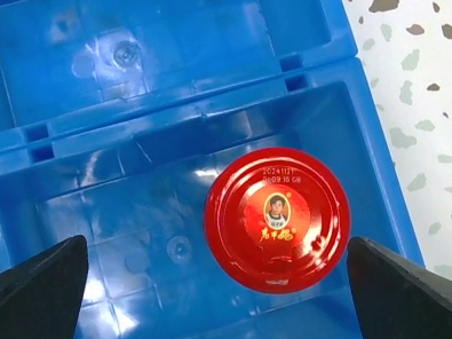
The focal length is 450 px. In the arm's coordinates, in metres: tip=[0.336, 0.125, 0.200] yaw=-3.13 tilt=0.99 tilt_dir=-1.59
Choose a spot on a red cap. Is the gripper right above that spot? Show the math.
Red cap: pixel (276, 214)
Going straight down, the gripper lands at: (212, 246)
Offset right in the picture ~ 0.028 m
Offset up in the picture ~ 0.014 m
Picture right, in the arm's axes = (cos(yaw), sin(yaw)) = (cos(-3.13), sin(-3.13)) = (-1.000, -0.012)
Picture up, in the arm's axes = (-sin(yaw), cos(yaw)) = (0.012, -1.000)
Move = offset right * picture right + offset up * picture up = 0.028 * (-1.000, -0.012) + 0.014 * (0.012, -1.000) = (-0.028, -0.014) m
New position = tip + move = (0.336, 0.125) + (-0.028, -0.014) = (0.308, 0.111) m
Distance to move = sqrt((-0.028)**2 + (-0.014)**2) = 0.031 m
Lined up (within 0.02 m)? 0.031 >= 0.02, so no
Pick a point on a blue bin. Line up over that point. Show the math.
Blue bin: pixel (128, 49)
Going straight down, the gripper lands at: (212, 246)
Offset right in the picture ~ -0.060 m
Offset up in the picture ~ 0.147 m
Picture right, in the arm's axes = (cos(yaw), sin(yaw)) = (cos(-3.13), sin(-3.13)) = (-1.000, -0.012)
Picture up, in the arm's axes = (-sin(yaw), cos(yaw)) = (0.012, -1.000)
Move = offset right * picture right + offset up * picture up = -0.060 * (-1.000, -0.012) + 0.147 * (0.012, -1.000) = (0.062, -0.146) m
New position = tip + move = (0.336, 0.125) + (0.062, -0.146) = (0.398, -0.021) m
Distance to move = sqrt(0.062**2 + (-0.146)**2) = 0.159 m
Lined up to begin with (within 0.02 m)? 0.159 >= 0.02, so no
